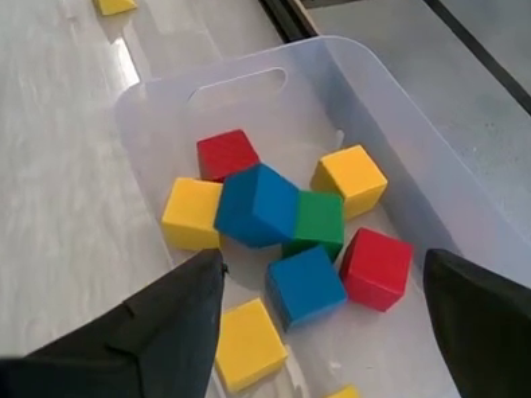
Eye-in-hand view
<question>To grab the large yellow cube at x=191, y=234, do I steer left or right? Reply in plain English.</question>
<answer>With respect to the fingers, the large yellow cube at x=191, y=234 is located on the left.</answer>
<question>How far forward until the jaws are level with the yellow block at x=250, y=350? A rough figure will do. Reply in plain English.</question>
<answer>For the fingertips to be even with the yellow block at x=250, y=350, the arm must advance 6 cm.</answer>
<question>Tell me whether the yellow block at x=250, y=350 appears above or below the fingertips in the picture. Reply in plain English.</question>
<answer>The yellow block at x=250, y=350 appears below the fingertips in the picture.</answer>
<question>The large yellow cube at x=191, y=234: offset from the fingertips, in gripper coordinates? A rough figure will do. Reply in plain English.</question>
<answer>The hand-frame displacement from the fingertips to the large yellow cube at x=191, y=234 is 6 cm to the left, 4 cm down and 11 cm forward.</answer>
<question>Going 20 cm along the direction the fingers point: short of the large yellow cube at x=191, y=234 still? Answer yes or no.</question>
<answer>no</answer>
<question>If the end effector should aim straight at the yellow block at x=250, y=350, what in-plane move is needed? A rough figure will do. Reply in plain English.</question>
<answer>In its own frame, the gripper should go toward the yellow block at x=250, y=350 by 2 cm to the left and 8 cm down.</answer>
